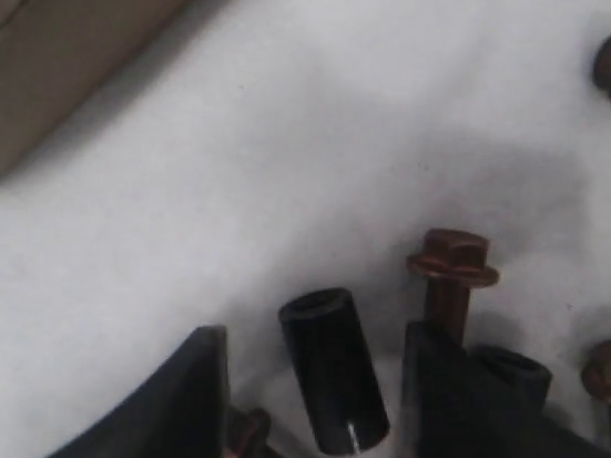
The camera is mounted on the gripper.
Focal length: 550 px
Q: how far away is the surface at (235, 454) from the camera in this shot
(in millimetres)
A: ~129 mm
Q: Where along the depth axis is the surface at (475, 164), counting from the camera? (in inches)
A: ~5.2 in
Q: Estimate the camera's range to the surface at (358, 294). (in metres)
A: ~0.136 m
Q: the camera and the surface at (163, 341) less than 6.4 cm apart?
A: nope
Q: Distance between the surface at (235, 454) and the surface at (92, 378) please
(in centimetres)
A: ~3.9 cm
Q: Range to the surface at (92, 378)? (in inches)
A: ~5.3 in
